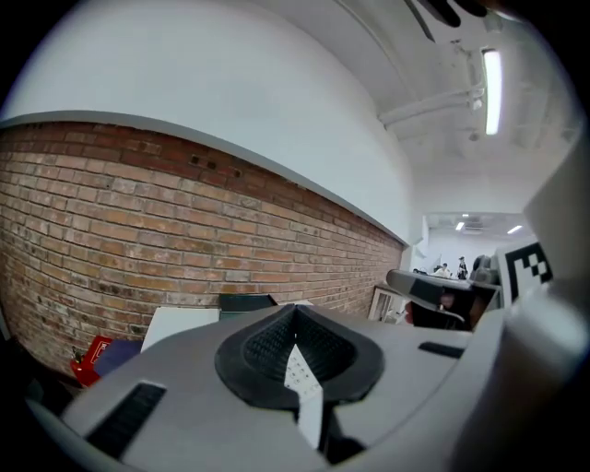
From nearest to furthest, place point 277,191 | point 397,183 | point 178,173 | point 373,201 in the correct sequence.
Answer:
point 178,173 < point 277,191 < point 373,201 < point 397,183

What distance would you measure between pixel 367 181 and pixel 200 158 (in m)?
1.145

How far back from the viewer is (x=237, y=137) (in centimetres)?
44.4

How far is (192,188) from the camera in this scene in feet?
1.585

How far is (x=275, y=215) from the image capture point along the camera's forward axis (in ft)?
2.357

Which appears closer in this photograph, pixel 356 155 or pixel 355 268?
pixel 356 155

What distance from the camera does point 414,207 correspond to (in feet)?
7.718

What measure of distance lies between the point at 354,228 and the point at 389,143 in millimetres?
1444

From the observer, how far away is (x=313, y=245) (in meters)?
0.894

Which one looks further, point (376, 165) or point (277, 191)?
point (376, 165)

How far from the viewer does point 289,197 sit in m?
0.762

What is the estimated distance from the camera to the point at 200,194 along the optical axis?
506mm

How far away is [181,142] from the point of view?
0.427 m

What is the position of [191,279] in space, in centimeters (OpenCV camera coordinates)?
(-43.4, 18.7, 49.2)

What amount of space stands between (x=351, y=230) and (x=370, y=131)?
3.442 ft

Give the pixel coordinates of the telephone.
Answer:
(300, 373)

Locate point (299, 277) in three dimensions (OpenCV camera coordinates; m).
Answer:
(0.025, 0.261, 0.833)

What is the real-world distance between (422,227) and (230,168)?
3.260 meters
